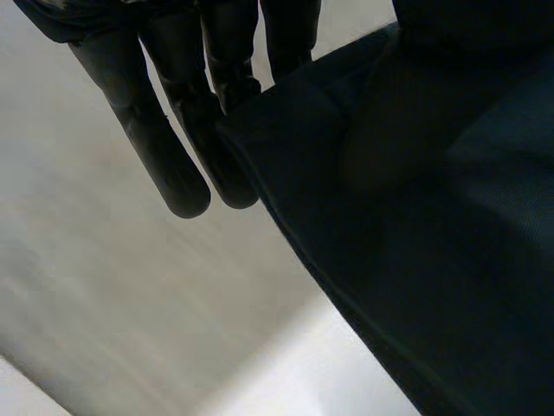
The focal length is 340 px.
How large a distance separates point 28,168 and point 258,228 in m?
0.353

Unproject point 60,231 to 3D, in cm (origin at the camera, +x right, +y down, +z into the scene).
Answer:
(-32.8, 3.2, 50.8)

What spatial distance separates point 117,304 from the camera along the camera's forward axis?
1.766ft

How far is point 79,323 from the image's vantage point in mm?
528

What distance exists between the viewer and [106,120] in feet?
1.662

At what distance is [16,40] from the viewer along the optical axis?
0.467 metres

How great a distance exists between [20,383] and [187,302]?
26.8 cm

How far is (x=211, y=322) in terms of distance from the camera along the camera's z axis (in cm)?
57.7

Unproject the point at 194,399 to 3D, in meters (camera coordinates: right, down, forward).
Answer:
(-0.140, 0.318, 0.567)

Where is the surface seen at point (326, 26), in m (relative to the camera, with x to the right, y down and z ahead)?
(0.083, -0.313, 0.573)

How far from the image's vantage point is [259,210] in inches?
22.71

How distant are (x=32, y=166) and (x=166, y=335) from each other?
329mm

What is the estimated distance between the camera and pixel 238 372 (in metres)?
0.538

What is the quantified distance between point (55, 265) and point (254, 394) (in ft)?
1.155

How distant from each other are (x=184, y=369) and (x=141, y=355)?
76 millimetres

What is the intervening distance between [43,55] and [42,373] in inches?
18.77

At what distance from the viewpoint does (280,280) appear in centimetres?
59.9

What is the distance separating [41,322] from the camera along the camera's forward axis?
0.515 metres
